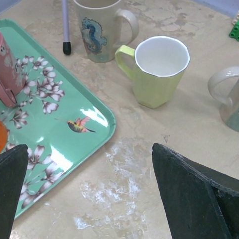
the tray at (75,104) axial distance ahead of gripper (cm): 24
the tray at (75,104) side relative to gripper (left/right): left
